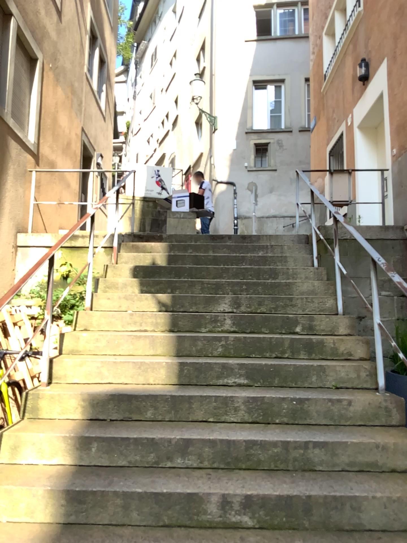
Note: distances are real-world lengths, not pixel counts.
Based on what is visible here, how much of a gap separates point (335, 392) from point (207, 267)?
7.46 feet

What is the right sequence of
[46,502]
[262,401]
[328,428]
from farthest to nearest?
[262,401] → [328,428] → [46,502]

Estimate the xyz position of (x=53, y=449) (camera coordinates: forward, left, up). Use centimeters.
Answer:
(251, 84, -100)

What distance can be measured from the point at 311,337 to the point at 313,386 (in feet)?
1.92

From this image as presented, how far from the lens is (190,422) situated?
108 inches

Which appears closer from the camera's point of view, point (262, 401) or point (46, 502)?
point (46, 502)

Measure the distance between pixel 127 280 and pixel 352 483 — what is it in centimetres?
295

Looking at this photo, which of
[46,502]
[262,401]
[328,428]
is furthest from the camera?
[262,401]

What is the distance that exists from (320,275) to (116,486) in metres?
3.16

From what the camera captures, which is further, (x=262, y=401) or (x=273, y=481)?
(x=262, y=401)

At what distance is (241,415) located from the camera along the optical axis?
109 inches

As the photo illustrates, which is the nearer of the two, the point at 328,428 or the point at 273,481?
the point at 273,481

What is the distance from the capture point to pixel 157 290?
4.34 meters

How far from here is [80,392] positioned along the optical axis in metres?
2.93

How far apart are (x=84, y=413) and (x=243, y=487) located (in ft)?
3.66

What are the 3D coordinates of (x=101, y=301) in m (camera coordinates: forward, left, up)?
(4.15, 0.95, -0.29)

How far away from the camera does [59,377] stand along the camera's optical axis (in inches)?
122

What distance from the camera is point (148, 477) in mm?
2283

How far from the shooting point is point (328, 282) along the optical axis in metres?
4.54

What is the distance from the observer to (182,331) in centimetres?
361

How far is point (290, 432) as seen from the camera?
2.62 metres

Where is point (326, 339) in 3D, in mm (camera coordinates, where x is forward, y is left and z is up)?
(3496, -948, -539)

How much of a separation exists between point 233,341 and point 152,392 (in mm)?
793
